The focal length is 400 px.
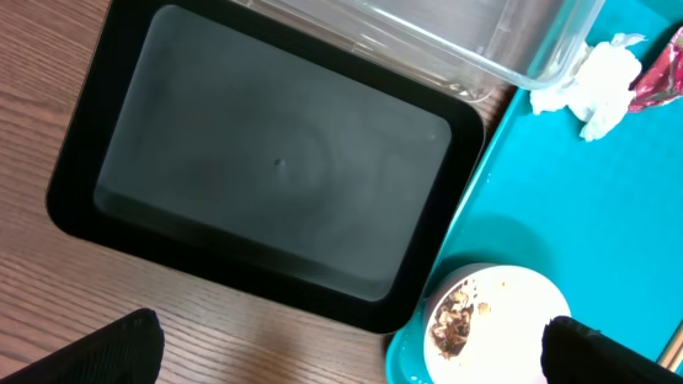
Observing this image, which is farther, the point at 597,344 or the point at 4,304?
the point at 4,304

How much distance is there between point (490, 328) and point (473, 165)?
140mm

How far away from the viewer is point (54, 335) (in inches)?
12.68

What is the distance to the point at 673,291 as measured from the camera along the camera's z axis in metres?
0.364

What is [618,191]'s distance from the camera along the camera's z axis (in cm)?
34.6

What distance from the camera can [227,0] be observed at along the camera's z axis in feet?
0.934

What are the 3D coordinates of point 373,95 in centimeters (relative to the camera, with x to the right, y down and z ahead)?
(2.6, -7.7, 31.7)

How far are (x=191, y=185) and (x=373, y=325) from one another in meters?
0.182

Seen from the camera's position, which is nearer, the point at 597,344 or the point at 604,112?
the point at 597,344

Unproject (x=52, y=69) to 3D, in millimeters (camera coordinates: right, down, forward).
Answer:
(-213, -90, 299)

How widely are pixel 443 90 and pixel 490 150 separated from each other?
2.44 inches

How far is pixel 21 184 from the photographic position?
1.005 feet

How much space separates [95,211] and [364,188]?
0.209m

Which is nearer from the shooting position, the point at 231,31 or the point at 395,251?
the point at 231,31

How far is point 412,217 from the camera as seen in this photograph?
1.092 ft

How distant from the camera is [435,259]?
312mm

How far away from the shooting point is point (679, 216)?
35.5 centimetres

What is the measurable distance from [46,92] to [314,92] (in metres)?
0.198

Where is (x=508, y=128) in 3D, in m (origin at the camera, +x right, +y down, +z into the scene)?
(0.140, -0.053, 0.328)

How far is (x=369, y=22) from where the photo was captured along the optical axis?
0.292 meters

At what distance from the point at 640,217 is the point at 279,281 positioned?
1.072ft
